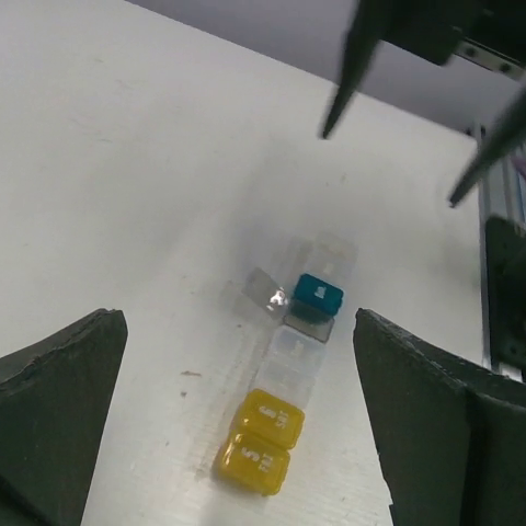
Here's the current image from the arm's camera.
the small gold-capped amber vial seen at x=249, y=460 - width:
0.042 m
